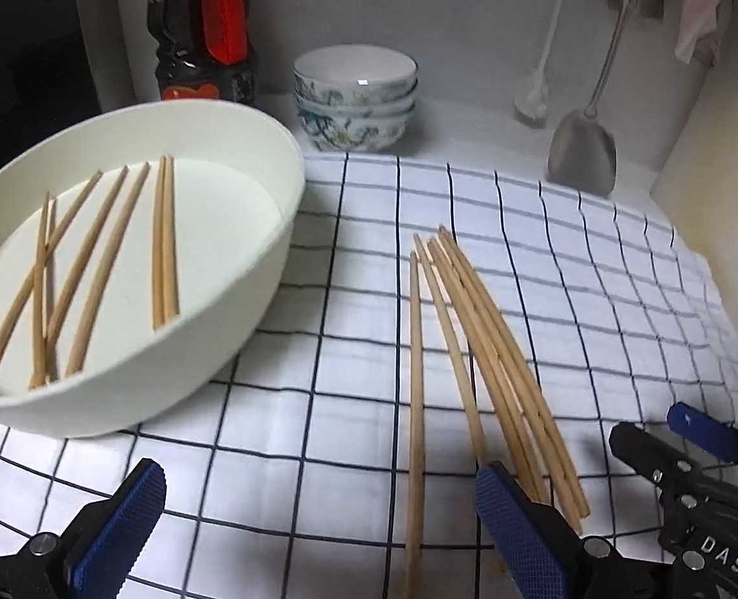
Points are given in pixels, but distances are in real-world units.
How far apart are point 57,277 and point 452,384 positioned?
0.275m

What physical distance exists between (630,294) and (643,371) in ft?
0.281

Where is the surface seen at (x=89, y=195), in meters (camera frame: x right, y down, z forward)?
(-0.240, -0.102, 0.276)

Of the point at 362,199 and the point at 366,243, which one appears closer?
the point at 366,243

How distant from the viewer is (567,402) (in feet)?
0.748

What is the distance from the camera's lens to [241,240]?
25.1cm

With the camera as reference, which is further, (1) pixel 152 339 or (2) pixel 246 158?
(2) pixel 246 158

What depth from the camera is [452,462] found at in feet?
0.638

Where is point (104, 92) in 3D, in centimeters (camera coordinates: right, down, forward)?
(-26.8, -23.6, 31.1)

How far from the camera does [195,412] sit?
0.629ft

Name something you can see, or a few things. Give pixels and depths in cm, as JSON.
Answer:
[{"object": "cream tub", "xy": [256, 284], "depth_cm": 17.4}]

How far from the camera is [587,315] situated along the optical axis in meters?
0.282

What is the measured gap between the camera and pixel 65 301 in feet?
0.646

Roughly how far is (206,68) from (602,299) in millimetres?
393

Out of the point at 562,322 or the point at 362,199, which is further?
the point at 362,199

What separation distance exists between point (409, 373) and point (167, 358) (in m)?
0.136

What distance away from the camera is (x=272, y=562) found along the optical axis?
0.482 ft

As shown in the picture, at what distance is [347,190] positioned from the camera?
328 millimetres
